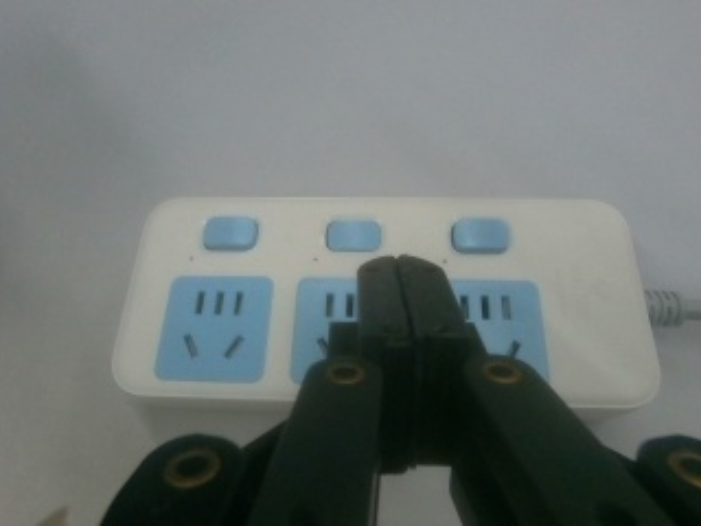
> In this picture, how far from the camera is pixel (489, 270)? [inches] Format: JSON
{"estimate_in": 6.0}
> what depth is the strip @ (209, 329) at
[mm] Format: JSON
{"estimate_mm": 150}
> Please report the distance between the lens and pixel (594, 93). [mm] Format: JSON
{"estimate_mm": 216}
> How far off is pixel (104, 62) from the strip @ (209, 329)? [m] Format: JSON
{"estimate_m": 0.169}
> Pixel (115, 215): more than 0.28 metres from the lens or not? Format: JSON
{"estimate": false}
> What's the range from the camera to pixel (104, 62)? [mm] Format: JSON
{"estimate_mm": 238}
